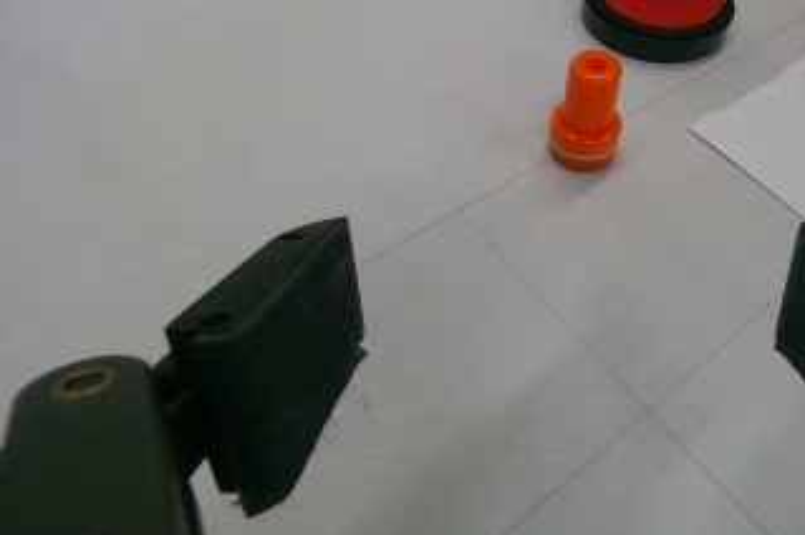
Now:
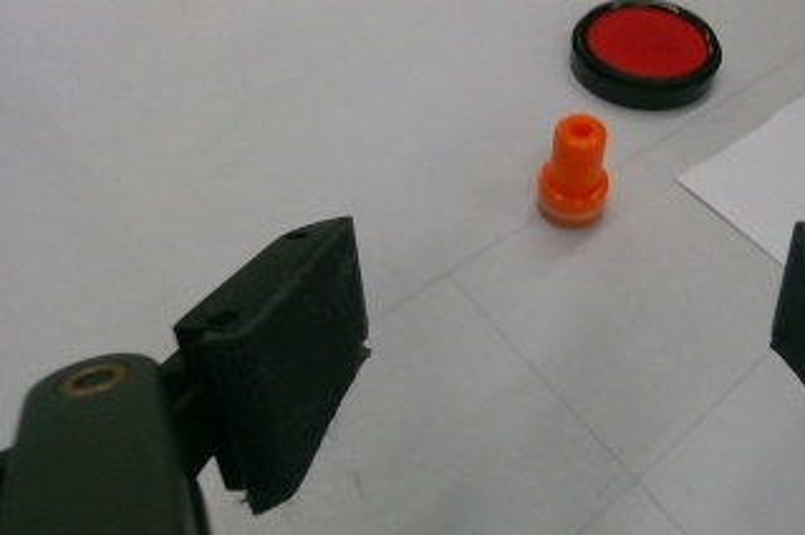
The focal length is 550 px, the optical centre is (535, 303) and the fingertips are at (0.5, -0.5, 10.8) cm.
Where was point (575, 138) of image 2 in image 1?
[590, 73]
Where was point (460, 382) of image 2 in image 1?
[470, 313]
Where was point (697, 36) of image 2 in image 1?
out of view
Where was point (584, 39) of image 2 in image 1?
out of view
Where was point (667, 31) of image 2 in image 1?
out of view
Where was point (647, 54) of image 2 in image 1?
[659, 5]
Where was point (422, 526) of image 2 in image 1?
[432, 450]
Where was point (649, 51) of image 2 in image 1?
[662, 3]
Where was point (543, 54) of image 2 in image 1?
[554, 6]
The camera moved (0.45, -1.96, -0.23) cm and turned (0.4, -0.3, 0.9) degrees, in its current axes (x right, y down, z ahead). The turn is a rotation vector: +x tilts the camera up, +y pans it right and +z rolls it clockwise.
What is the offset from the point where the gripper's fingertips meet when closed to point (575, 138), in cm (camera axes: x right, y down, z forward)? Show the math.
Match in image 1: (590, 73)
Lens distortion: small
Without the rotation = (590, 73) rotated by (-0.4, 0.3, -0.9) degrees = (589, 77)
Disparity in y = 77 − 138 = -61 px
Pixels from centre = 77 − 303 = -226 px
Depth = (focal length × move down − pixels from centre × move ahead) ÷ disparity = (550 × (-1.96) − (-226) × (-0.23)) ÷ (-61) = (-1078 − 51.98) ÷ (-61) = -1129.98 ÷ (-61) = 18.5 cm
Right of the camera = (x − centre x) × depth ÷ focal length = (575 − 535) × 18.5 ÷ 550 = 1.3 cm
Down from the camera = (y − centre y) × depth ÷ focal length = (138 − 303) × 18.5 ÷ 550 = -5.5 cm
Offset = (right, down, depth) − fingertips = (1.3, -5.5, 18.5) − (0.5, -0.5, 10.8) = (0.8, -5.0, 7.7) cm
Would the fingertips close on that exact spot? no
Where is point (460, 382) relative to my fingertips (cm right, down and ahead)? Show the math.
Match in image 1: (470, 313)
Lens distortion: small
Without the rotation = (470, 313) rotated by (-0.4, 0.3, -0.9) degrees = (473, 318)
Disparity in y = 318 − 382 = -64 px
Pixels from centre = 318 − 303 = 15 px
Depth = (focal length × move down − pixels from centre × move ahead) ÷ disparity = (550 × (-1.96) − 15 × (-0.23)) ÷ (-64) = (-1078 − (-3.45)) ÷ (-64) = -1074.55 ÷ (-64) = 16.8 cm
Right of the camera = (x − centre x) × depth ÷ focal length = (460 − 535) × 16.8 ÷ 550 = -2.3 cm
Down from the camera = (y − centre y) × depth ÷ focal length = (382 − 303) × 16.8 ÷ 550 = 2.4 cm
Offset = (right, down, depth) − fingertips = (-2.3, 2.4, 16.8) − (0.5, -0.5, 10.8) = (-2.8, 2.9, 6.0) cm
Would the fingertips close on that exact spot? no
